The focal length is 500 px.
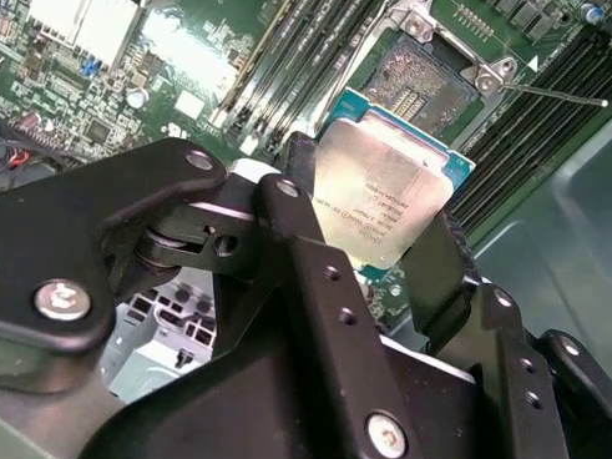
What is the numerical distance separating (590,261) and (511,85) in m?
0.10

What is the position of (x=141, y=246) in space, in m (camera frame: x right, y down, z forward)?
(-0.034, 0.004, 0.104)

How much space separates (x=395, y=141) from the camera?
0.473ft

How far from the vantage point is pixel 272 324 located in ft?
0.30

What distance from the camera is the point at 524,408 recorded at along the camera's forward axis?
82 mm

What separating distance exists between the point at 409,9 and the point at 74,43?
0.553 ft

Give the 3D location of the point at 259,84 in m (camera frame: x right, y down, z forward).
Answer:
(-0.024, -0.076, 0.260)

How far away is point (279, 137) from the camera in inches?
10.80

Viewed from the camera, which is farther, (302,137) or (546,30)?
(546,30)

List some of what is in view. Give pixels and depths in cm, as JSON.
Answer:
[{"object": "bare socket", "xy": [425, 75], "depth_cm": 25.0}, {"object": "cpu", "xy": [384, 193], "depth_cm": 15.1}]

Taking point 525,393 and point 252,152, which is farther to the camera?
point 252,152

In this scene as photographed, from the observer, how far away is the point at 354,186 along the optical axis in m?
0.15

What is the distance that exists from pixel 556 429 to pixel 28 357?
0.08m

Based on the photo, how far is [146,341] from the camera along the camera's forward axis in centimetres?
26.2

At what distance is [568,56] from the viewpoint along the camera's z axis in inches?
9.34

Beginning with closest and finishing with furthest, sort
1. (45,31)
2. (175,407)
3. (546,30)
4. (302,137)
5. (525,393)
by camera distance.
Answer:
1. (175,407)
2. (525,393)
3. (302,137)
4. (546,30)
5. (45,31)

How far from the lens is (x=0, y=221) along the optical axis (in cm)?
7.2

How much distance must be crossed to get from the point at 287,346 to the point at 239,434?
0.02 m
